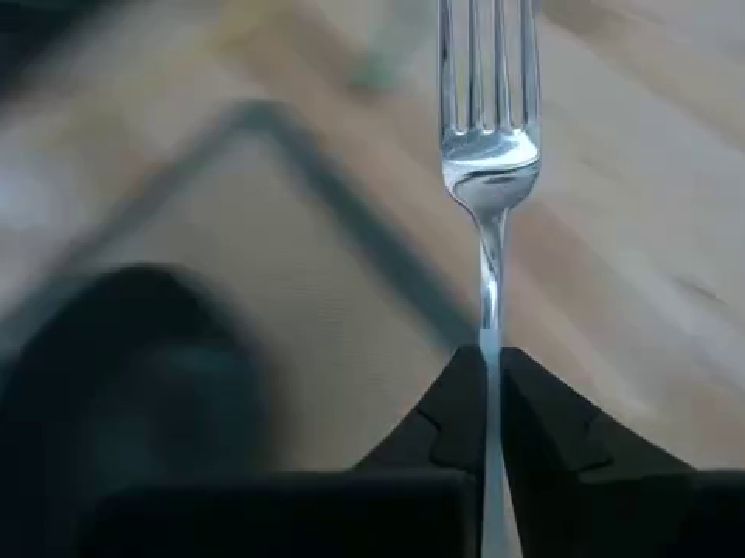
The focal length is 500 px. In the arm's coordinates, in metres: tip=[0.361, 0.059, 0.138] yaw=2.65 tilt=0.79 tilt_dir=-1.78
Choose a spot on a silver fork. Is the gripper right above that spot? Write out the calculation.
Silver fork: pixel (489, 154)
Where the gripper would land: (552, 435)
Error right in the image: about 0.003 m
Error up in the image: about 0.048 m
Image right, in the arm's axes = (cos(yaw), sin(yaw)) = (cos(2.65), sin(2.65)) = (-0.882, 0.472)
Image up, in the arm's axes = (-sin(yaw), cos(yaw)) = (-0.472, -0.882)
Move = error right * image right + error up * image up = 0.003 * (-0.882, 0.472) + 0.048 * (-0.472, -0.882) = (-0.025, -0.041) m
Goal = tip + move = (0.361, 0.059) + (-0.025, -0.041) = (0.336, 0.018) m
Length of the move = sqrt((-0.025)^2 + (-0.041)^2) = 0.048 m
Lined up (within 0.02 m)? 0.048 >= 0.02, so no
